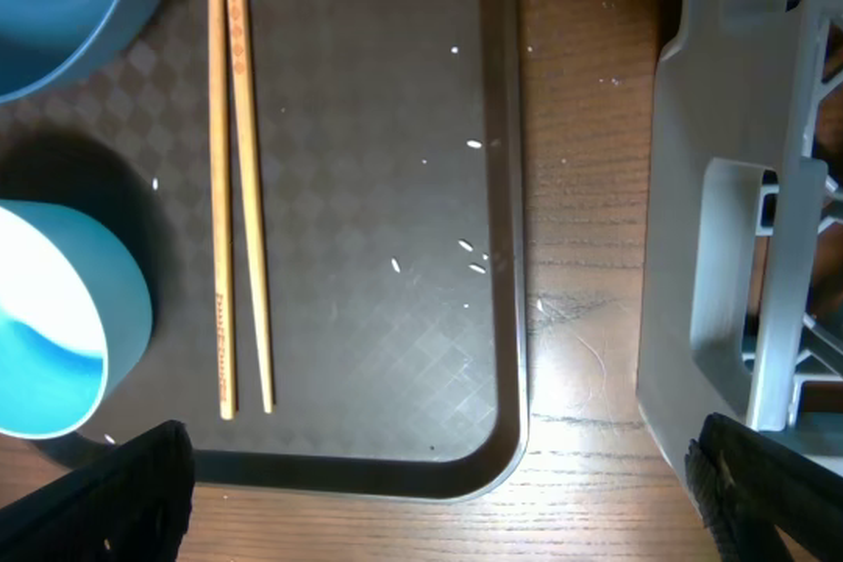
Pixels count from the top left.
wrist view, fingers at the light-blue bowl at [21, 46], up or down? Up
Tell me whether the jaws would still fall short of the light-blue bowl at [21, 46] once pushed 44 centimeters along their axis. (Y/N) N
is the light-blue bowl at [21, 46] left of the jaws
(Y/N) Y
